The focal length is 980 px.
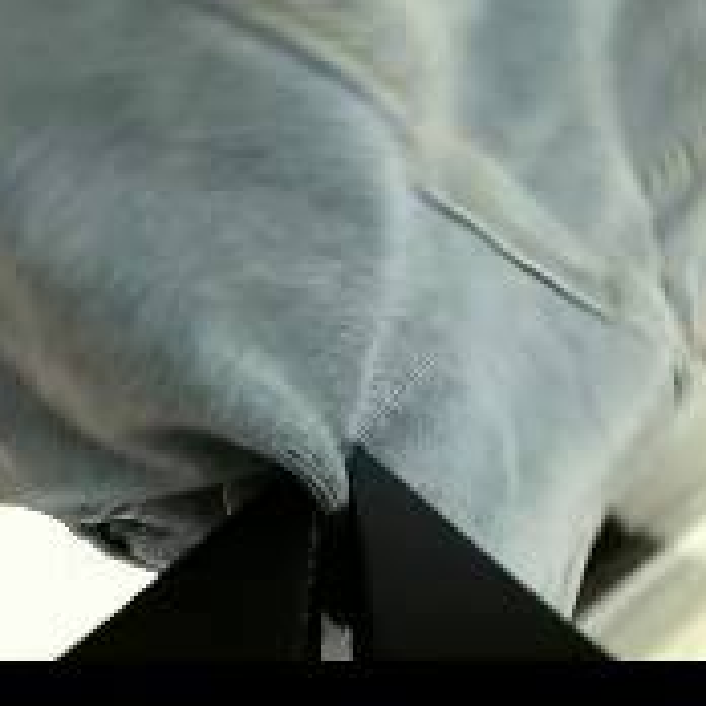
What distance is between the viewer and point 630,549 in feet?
1.429

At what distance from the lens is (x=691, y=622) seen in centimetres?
50.3

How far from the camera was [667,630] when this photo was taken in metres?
0.488

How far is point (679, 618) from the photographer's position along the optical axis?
1.614ft

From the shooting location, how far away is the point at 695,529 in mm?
470

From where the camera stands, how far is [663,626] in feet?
1.583

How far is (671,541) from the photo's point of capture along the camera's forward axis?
458 mm
